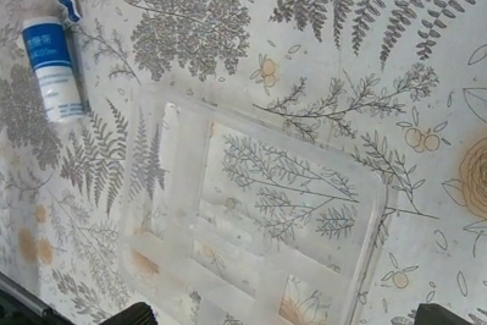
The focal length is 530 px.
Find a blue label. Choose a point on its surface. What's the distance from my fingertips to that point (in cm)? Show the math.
Where the fingertips would meet: at (285, 307), depth ≈ 14.9 cm
Blue label: at (44, 34), depth ≈ 42.2 cm
Ahead = object depth - fingertip depth = 42.2 - 14.9 = 27.3 cm
Right of the fingertips ≈ -19.6 cm
Down from the fingertips ≈ -18.5 cm
Straight-line distance = √(ahead² + right² + down²) = √(27.3² + (-19.6)² + (-18.5)²) = 38.4 cm
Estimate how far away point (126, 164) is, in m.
0.433
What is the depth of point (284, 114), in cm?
32.1
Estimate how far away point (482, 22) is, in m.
0.241
